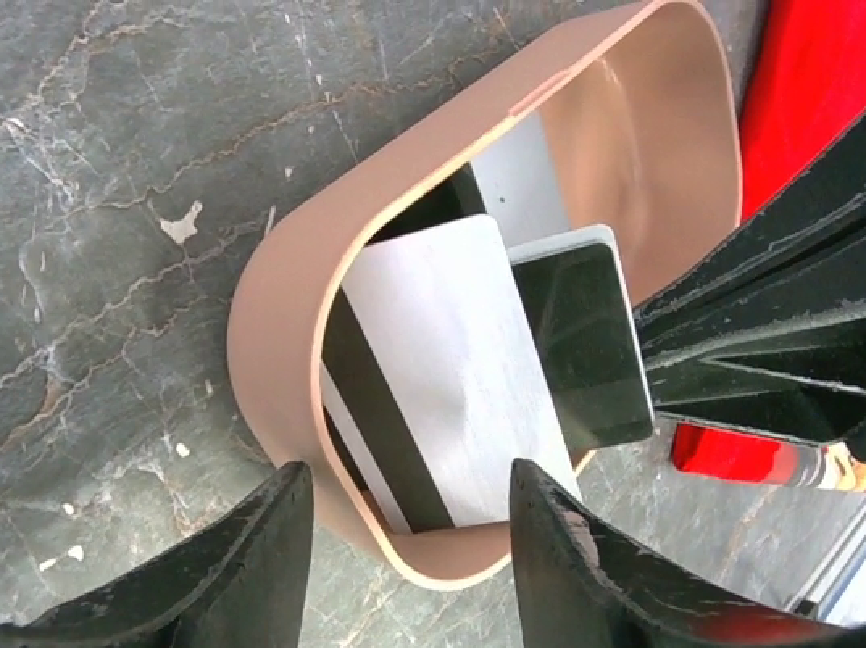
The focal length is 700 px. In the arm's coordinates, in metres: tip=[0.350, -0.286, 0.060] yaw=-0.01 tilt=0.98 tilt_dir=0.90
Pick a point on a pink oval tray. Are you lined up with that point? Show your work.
Pink oval tray: pixel (278, 305)
Where the gripper would land, going straight down: (285, 438)
Error right in the picture: about -0.019 m
Error up in the picture: about 0.037 m
Picture right, in the arm's axes = (cos(yaw), sin(yaw)) = (cos(-0.01), sin(-0.01)) = (1.000, -0.010)
Picture up, in the arm's axes = (-sin(yaw), cos(yaw)) = (0.010, 1.000)
Move = error right * picture right + error up * picture up = -0.019 * (1.000, -0.010) + 0.037 * (0.010, 1.000) = (-0.019, 0.037) m
Target = tip + move = (0.350, -0.286) + (-0.019, 0.037) = (0.331, -0.249) m
Distance to move = sqrt((-0.019)^2 + 0.037^2) = 0.042 m
Lined up (within 0.02 m)? 0.042 >= 0.02, so no
